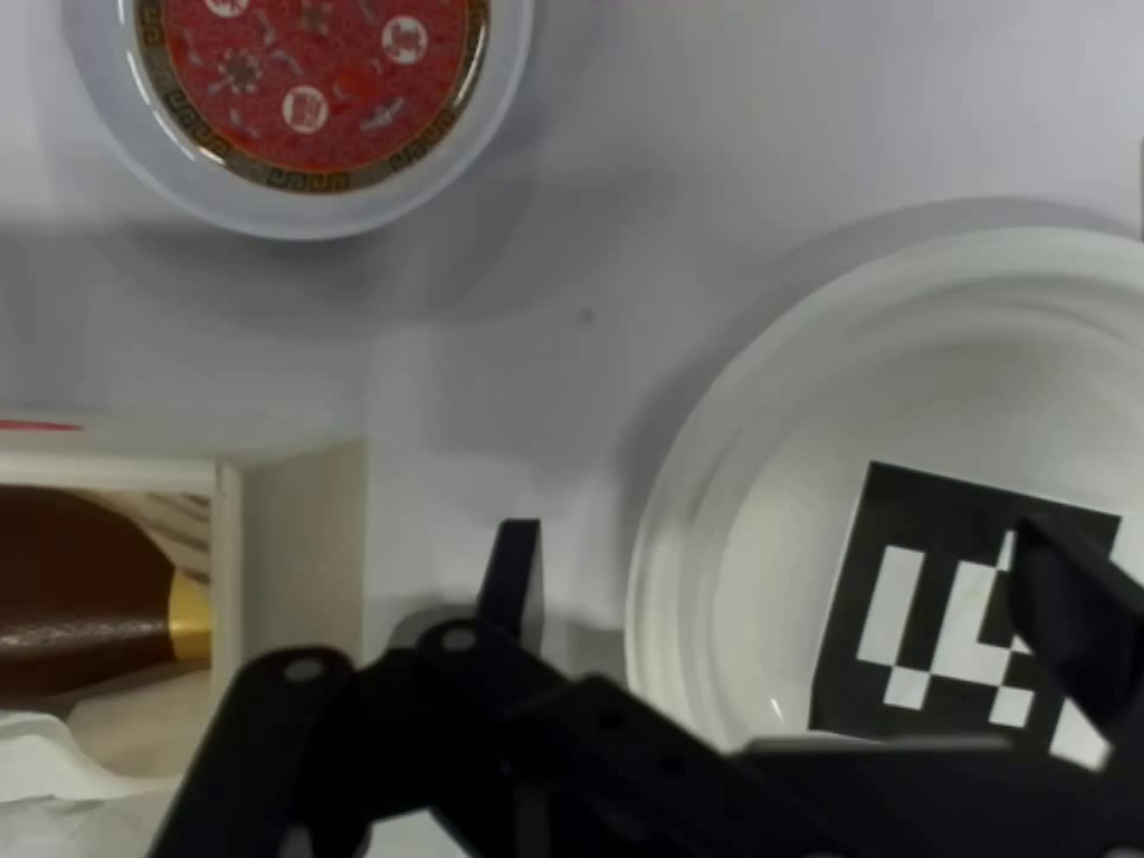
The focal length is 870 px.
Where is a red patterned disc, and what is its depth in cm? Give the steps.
Pixel: (315, 87)
Edge pixels: (159, 96), (467, 96)
Size in the image = 467 - 159 = 308 px
Real size ≈ 5.9 cm
Distance = focal length * real size / size in the image = 870 * 5.9 / 308 = 16.7 cm
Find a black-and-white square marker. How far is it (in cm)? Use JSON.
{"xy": [928, 671], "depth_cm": 18.9}
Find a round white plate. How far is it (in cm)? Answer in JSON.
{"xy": [267, 212], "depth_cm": 16.7}
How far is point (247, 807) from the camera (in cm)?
8.6
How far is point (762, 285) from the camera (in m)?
0.180
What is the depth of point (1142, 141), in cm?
17.8
